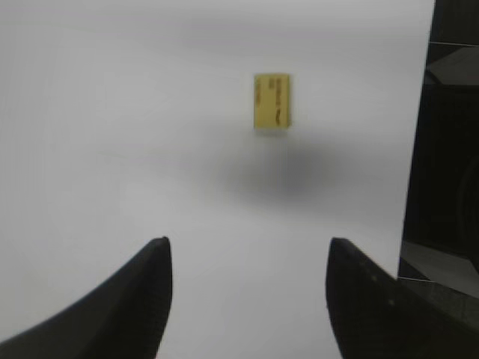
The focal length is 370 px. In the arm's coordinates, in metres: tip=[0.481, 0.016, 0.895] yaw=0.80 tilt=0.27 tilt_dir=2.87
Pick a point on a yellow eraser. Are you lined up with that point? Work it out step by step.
Yellow eraser: pixel (272, 86)
Going straight down, the gripper lands at: (268, 197)
Gap right in the picture ≈ 0.001 m
Gap up in the picture ≈ 0.069 m
Picture right, in the arm's axes = (cos(yaw), sin(yaw)) = (cos(0.80), sin(0.80)) = (0.697, 0.717)
Picture up, in the arm's axes = (-sin(yaw), cos(yaw)) = (-0.717, 0.697)
Move = gap right × picture right + gap up × picture up = 0.001 × (0.697, 0.717) + 0.069 × (-0.717, 0.697) = (-0.049, 0.049) m
New position = tip + move = (0.481, 0.016) + (-0.049, 0.049) = (0.432, 0.065) m
Distance to move = √((-0.049)² + 0.049²) = 0.069 m
Lined up (within 0.02 m)? 0.069 ≥ 0.02, so no
